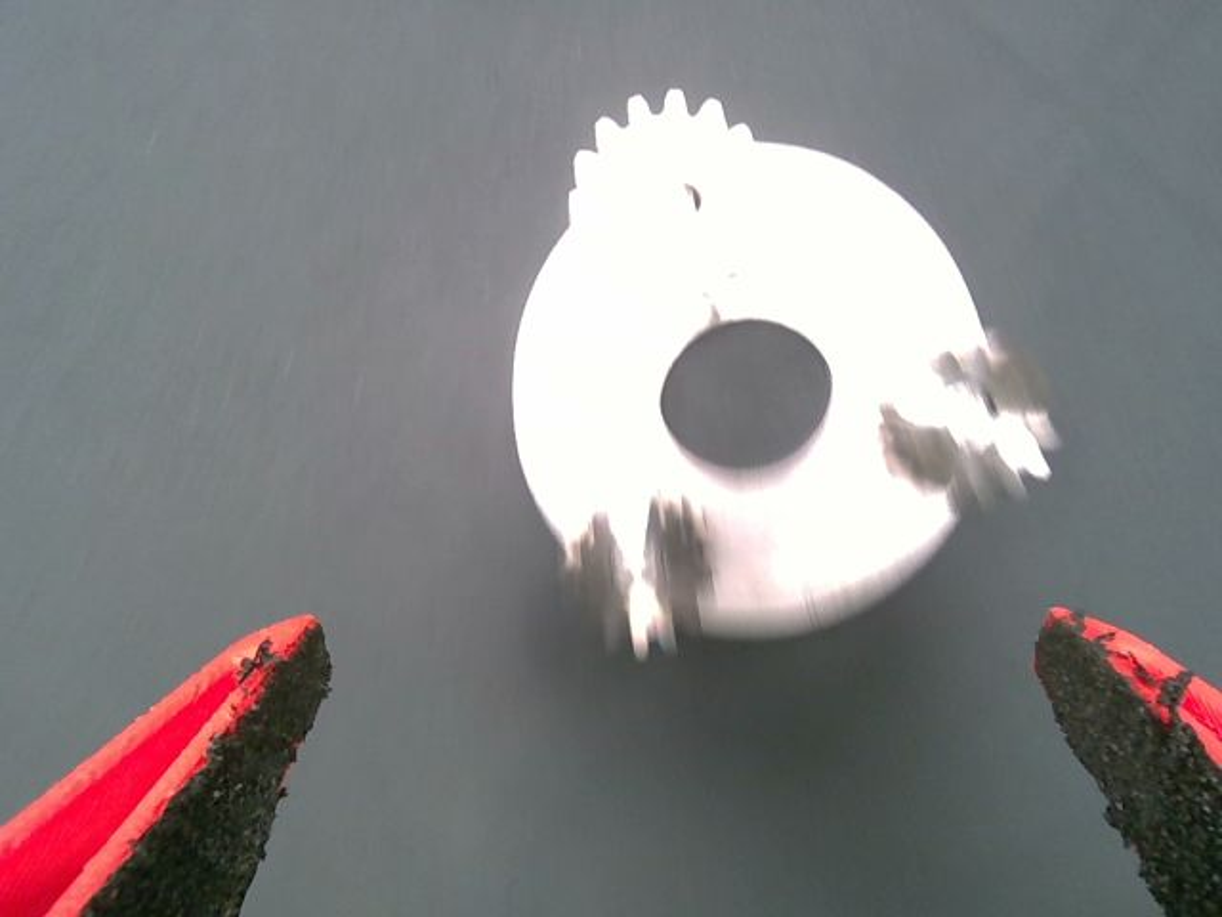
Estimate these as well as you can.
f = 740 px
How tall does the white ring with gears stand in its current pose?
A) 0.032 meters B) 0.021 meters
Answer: B)
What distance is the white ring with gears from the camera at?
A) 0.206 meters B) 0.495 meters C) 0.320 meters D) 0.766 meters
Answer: A)
